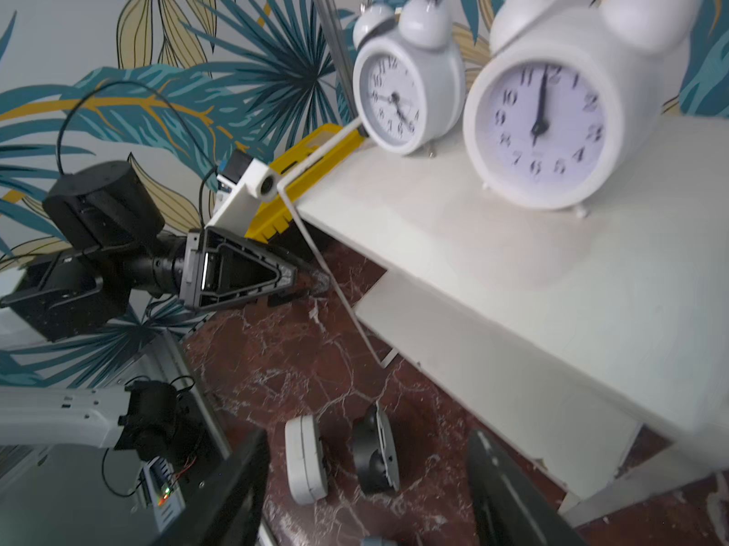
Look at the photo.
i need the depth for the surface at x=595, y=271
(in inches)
Around 6 inches.
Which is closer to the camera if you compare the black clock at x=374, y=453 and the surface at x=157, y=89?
It's the black clock at x=374, y=453.
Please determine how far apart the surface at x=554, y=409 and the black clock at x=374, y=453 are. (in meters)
It comes to 0.20 meters.
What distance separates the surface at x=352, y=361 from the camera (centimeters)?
Somewhere near 55 centimeters.
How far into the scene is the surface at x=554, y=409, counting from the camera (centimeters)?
Depth: 28 centimeters.
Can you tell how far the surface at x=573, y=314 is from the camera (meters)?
About 0.15 meters from the camera.
